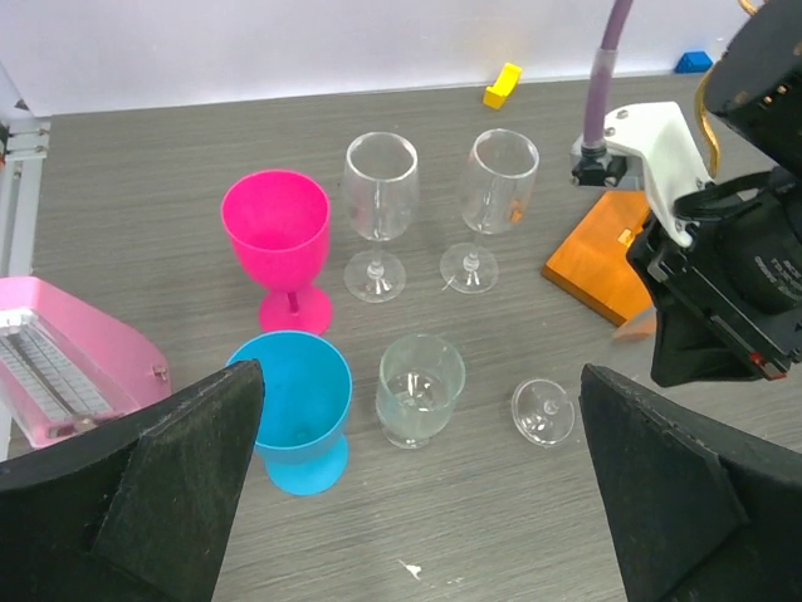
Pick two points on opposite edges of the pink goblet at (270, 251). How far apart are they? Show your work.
Actual span ≈ 7.0 cm
Edge pixels: (236, 252), (327, 251)
Span in the image = √((327 - 236)² + (252 - 251)²) = 91 px
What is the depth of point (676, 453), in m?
0.091
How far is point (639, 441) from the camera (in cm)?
10.7
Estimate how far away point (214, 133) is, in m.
0.684
